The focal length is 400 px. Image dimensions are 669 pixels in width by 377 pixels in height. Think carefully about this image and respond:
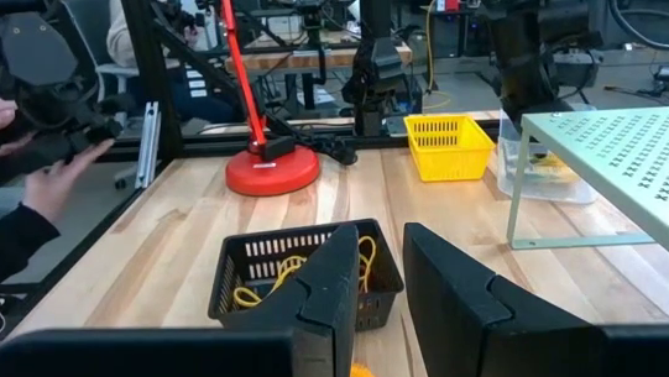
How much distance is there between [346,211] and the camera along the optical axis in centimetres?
54.0

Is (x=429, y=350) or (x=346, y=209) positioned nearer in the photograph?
(x=429, y=350)

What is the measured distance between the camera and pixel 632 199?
0.237 metres

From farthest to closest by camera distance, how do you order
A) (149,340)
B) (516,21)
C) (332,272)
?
(516,21), (332,272), (149,340)

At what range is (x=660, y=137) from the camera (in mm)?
314

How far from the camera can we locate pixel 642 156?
28.7 centimetres

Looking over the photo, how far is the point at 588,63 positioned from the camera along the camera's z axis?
479mm

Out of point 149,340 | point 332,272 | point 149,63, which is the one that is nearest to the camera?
point 149,340

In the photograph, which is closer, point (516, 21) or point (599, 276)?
point (599, 276)

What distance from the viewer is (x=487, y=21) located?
47.8 centimetres

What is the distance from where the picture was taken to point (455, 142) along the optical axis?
0.692 meters

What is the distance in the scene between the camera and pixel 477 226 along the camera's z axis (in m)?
0.486

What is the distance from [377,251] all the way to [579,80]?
0.339m

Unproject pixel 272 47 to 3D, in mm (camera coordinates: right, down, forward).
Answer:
(-256, -586, 1672)

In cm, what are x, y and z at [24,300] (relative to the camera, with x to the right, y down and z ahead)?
(-30.9, 11.2, 41.2)

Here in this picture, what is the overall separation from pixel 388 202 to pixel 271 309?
0.499 m

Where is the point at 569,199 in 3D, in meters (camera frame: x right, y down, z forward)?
(0.314, 0.015, 0.527)

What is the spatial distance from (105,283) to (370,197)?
13.16 inches

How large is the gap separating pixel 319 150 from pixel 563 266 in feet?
1.344

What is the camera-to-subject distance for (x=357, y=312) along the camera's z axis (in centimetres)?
33.5

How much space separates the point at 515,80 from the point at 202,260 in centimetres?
43.5

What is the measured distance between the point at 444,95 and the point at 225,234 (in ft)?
10.209

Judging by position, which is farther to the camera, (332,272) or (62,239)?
(62,239)
